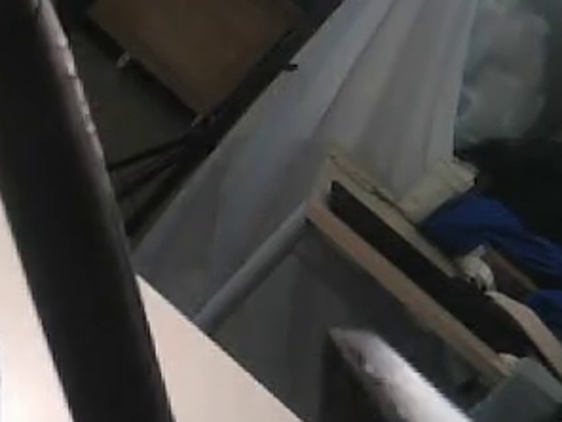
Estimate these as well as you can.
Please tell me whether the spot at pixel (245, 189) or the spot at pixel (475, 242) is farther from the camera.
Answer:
The spot at pixel (245, 189)
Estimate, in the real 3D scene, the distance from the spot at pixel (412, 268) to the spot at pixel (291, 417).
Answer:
0.79m
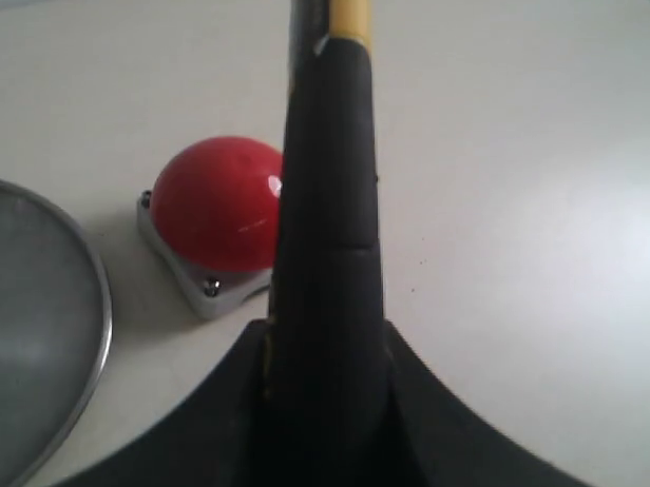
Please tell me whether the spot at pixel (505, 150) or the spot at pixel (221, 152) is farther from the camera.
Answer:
The spot at pixel (505, 150)
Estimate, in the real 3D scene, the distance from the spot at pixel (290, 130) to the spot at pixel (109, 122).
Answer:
0.31m
